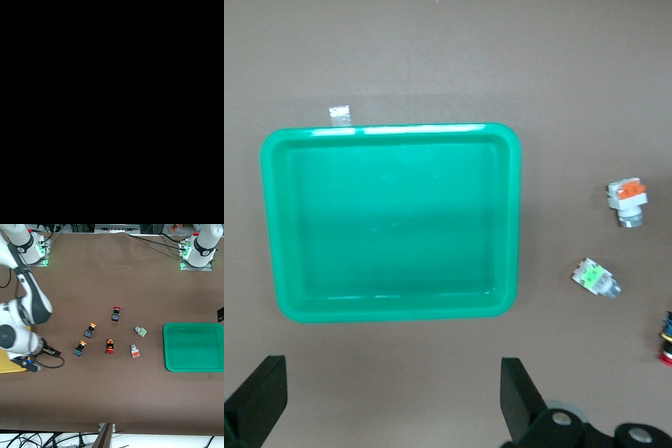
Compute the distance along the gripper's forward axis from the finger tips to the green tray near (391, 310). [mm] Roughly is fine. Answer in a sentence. Counting only the direction the gripper points, the green tray near (391, 310) is ahead of the jaw tips by 341 millimetres.
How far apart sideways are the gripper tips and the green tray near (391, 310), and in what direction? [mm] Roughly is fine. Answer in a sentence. The left-right offset of the green tray near (391, 310) with respect to the end effector is 27 millimetres to the left.
